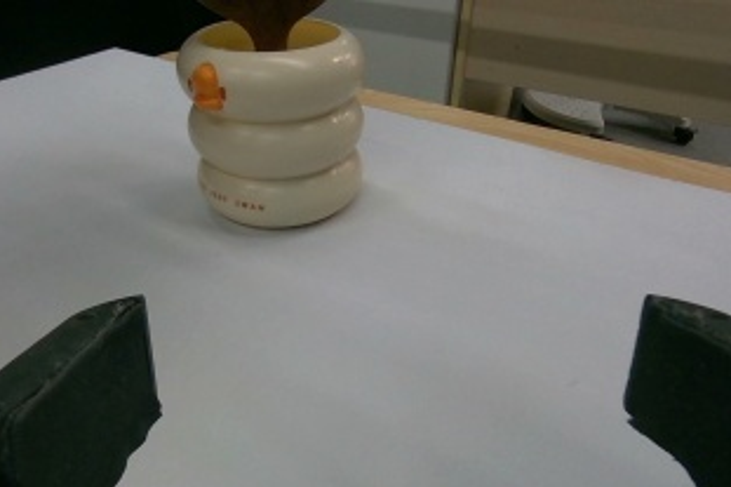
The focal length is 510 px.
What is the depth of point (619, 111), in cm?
188.0
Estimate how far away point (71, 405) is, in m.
0.066
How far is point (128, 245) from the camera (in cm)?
29.3
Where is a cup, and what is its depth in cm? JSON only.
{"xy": [273, 116], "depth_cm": 25.7}
